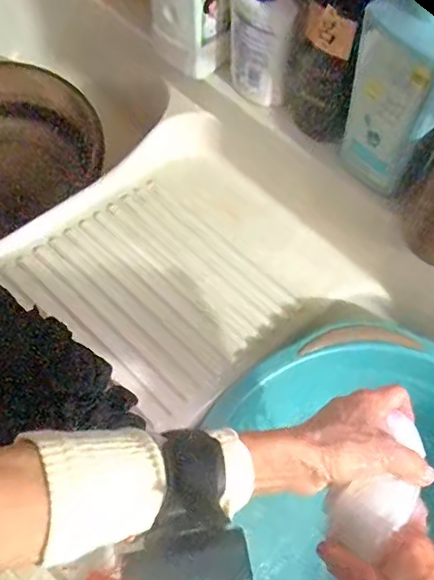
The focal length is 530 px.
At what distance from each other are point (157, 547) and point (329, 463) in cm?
11.9

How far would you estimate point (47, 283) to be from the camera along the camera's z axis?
584mm

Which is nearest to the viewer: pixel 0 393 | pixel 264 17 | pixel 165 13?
pixel 0 393

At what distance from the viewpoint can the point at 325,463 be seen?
1.077ft

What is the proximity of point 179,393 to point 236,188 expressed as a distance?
10.41 inches

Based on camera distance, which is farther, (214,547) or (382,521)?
(382,521)

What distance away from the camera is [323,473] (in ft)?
1.084

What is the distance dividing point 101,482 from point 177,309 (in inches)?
13.68

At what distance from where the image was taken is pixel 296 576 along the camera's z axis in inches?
21.48

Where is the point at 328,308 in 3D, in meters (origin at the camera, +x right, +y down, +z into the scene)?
(0.132, 0.023, 0.634)

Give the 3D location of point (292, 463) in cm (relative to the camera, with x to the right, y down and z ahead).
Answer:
(4.7, 10.8, 32.2)

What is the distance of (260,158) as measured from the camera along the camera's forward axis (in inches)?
25.89

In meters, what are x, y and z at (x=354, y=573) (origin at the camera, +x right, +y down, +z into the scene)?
(0.092, 0.190, 0.340)

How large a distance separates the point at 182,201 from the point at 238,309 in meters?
0.163

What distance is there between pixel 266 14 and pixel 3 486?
0.496 metres

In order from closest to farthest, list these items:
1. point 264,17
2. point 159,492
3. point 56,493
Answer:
point 56,493
point 159,492
point 264,17

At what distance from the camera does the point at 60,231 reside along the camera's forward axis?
2.078 ft

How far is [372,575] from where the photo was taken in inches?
12.99

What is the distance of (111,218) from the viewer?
2.182 ft

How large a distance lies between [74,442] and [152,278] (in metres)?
0.363

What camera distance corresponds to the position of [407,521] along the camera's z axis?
1.146 ft

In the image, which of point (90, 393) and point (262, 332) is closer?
point (90, 393)

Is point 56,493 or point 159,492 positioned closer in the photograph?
point 56,493
